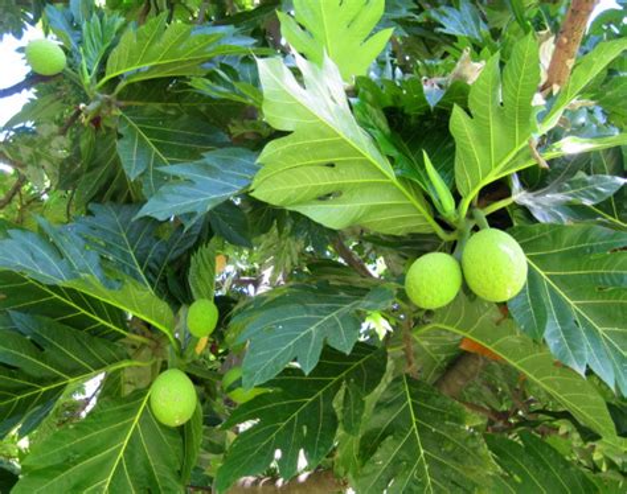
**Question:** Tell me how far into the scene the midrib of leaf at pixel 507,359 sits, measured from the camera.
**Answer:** roughly 1.853 metres

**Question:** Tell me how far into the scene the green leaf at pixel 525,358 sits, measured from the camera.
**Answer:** roughly 1.841 metres

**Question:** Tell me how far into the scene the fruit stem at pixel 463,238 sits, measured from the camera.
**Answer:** roughly 1.653 metres

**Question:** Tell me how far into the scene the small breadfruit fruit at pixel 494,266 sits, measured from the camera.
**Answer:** roughly 1.532 metres

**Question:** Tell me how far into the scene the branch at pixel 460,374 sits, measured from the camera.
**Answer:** roughly 2.067 metres

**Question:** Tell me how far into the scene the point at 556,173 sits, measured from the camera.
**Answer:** roughly 1.754 metres

